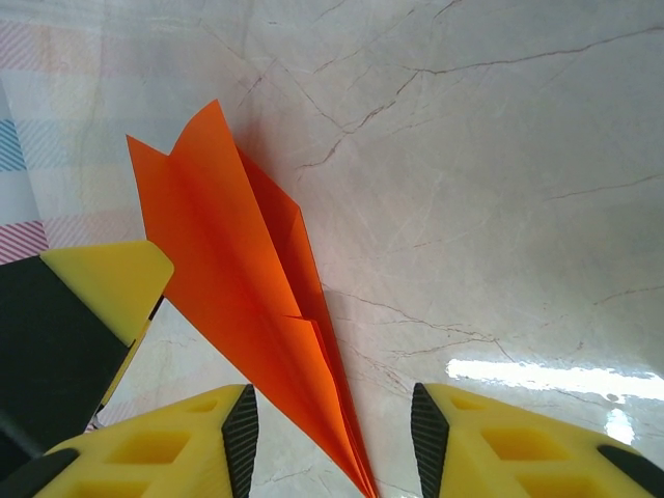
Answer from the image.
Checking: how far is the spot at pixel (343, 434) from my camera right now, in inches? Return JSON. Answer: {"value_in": 7.0}
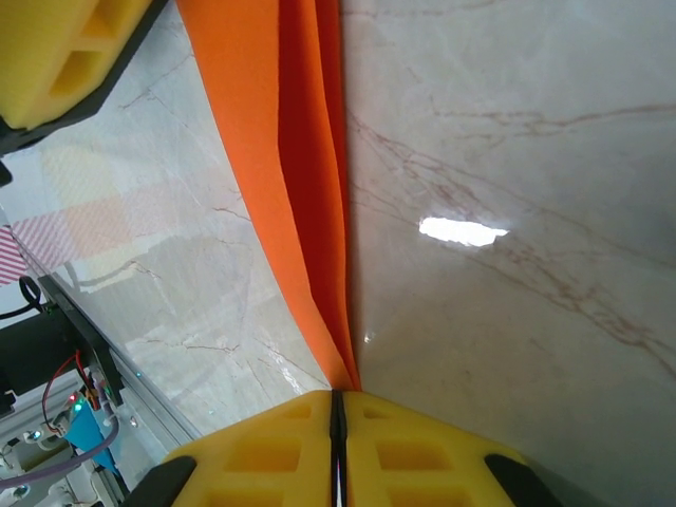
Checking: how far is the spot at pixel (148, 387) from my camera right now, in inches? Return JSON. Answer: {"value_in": 10.6}
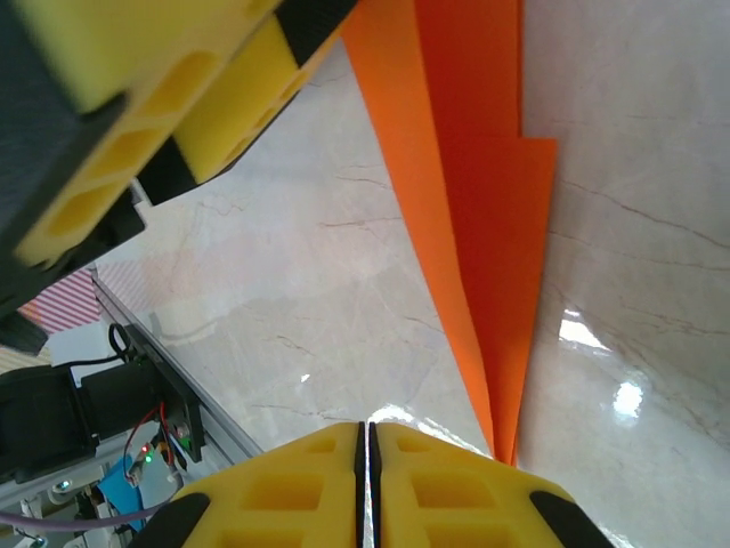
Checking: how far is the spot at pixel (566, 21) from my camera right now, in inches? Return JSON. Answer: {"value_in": 3.6}
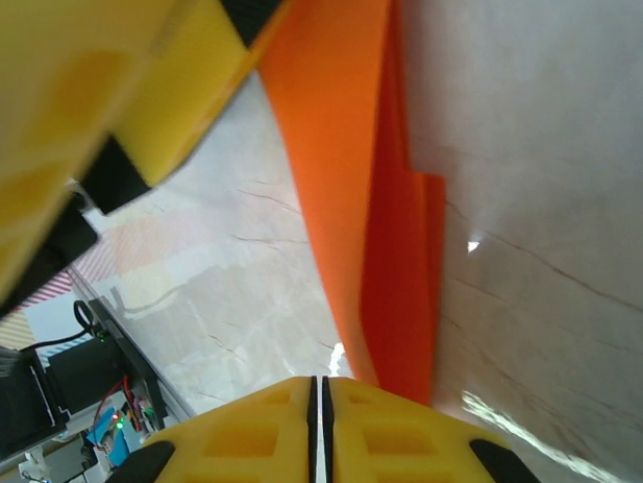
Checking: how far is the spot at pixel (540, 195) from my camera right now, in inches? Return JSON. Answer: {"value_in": 2.5}
